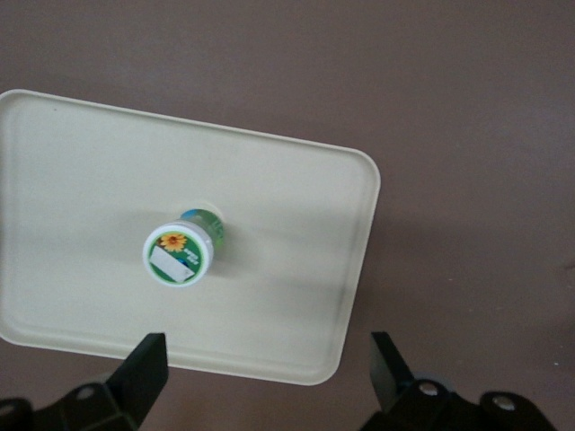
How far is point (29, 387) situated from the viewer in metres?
0.399

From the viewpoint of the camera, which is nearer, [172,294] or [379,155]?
[379,155]

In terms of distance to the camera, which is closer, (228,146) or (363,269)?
(228,146)

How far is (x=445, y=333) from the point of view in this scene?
0.398m

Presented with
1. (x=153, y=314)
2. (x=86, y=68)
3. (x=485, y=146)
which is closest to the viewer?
(x=86, y=68)

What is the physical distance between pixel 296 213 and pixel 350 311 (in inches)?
4.98

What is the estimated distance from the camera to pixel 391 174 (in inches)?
14.15

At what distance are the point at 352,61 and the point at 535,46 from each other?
0.592 feet

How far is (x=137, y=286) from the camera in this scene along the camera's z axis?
0.377 metres

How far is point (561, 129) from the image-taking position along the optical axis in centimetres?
35.4

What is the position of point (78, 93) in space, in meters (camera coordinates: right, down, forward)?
(-0.209, -0.120, 0.336)

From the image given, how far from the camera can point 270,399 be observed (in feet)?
1.347

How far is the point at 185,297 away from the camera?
381 mm

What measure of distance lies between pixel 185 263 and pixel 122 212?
123 millimetres

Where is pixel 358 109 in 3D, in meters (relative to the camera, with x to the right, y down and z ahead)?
(0.066, -0.106, 0.345)

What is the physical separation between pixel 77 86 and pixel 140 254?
0.178 meters

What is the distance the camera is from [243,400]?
0.410 meters

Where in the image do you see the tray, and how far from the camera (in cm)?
(296,295), 38.3 cm
